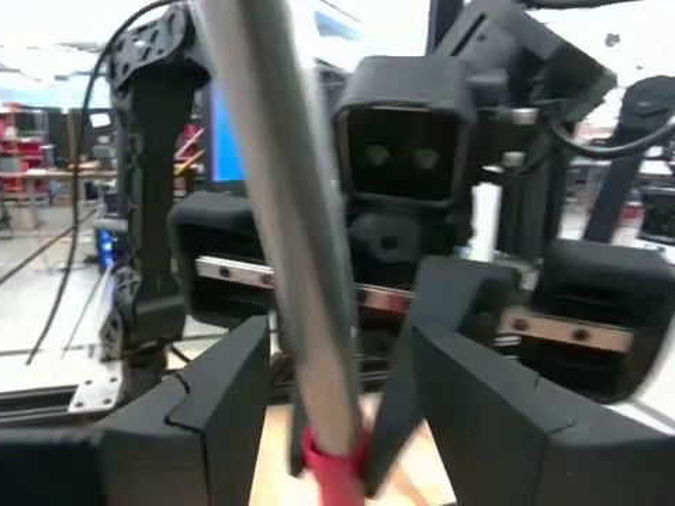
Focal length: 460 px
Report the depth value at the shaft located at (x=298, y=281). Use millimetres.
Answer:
90 millimetres
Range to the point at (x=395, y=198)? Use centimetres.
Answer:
18.1 centimetres
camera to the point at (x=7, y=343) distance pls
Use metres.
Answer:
2.339 metres
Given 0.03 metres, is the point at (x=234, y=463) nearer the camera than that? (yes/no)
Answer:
no
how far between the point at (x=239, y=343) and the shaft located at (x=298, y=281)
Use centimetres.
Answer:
1.7 centimetres
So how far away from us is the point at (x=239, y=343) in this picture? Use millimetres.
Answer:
88 millimetres
